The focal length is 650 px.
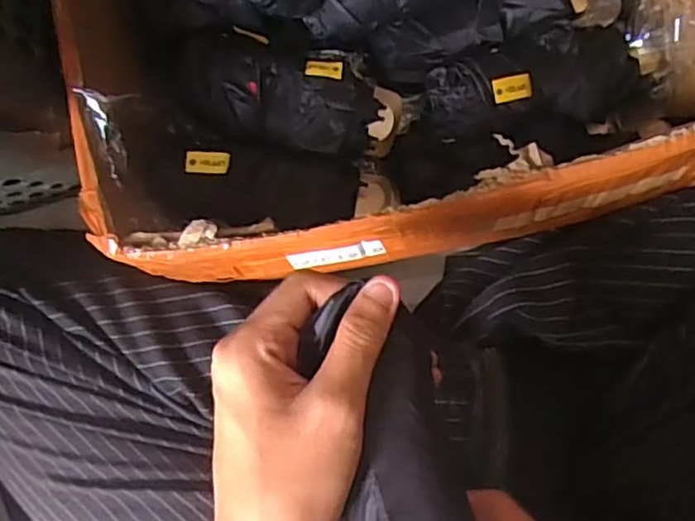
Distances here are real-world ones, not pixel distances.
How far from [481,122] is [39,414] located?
1.181 feet

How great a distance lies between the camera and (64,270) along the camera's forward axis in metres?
0.430

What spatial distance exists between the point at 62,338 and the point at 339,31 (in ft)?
0.965

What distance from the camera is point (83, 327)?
419 millimetres

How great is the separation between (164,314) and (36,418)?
102mm

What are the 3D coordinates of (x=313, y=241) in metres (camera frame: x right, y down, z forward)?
(-0.019, -0.011, 0.364)

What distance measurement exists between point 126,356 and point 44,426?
2.68 inches

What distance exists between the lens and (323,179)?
0.478 meters

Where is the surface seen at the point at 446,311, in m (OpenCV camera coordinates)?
(0.072, 0.037, 0.474)

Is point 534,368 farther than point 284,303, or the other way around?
point 534,368

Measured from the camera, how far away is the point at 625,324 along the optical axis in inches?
16.62

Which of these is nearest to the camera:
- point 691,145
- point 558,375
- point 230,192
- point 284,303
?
point 284,303

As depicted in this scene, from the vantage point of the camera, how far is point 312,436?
241 millimetres

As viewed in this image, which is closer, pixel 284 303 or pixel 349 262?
pixel 284 303

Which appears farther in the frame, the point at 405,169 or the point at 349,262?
the point at 405,169

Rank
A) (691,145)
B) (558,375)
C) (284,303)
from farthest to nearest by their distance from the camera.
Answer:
(558,375)
(691,145)
(284,303)

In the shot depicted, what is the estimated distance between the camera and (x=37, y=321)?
417 mm

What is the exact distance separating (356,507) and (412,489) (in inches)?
0.93

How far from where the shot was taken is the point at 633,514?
0.388 meters

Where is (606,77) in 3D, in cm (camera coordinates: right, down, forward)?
(18.5, -13.1, 46.7)

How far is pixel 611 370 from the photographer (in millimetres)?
419

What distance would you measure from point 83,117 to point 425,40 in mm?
261

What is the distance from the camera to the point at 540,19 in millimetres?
496
